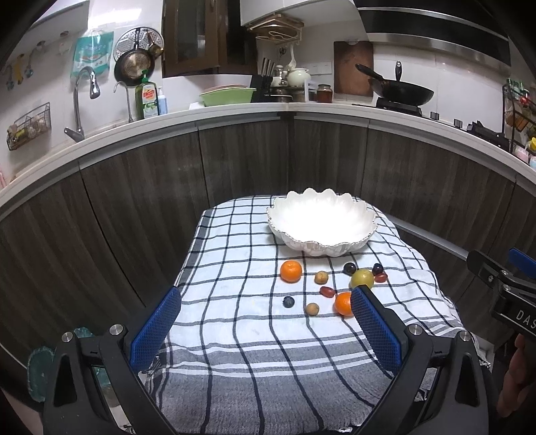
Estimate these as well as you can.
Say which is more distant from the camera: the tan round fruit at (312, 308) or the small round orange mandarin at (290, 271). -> the small round orange mandarin
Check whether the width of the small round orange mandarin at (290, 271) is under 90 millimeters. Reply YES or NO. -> YES
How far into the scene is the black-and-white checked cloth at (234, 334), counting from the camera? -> ~0.303 meters
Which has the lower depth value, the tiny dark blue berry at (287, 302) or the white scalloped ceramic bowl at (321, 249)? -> the tiny dark blue berry
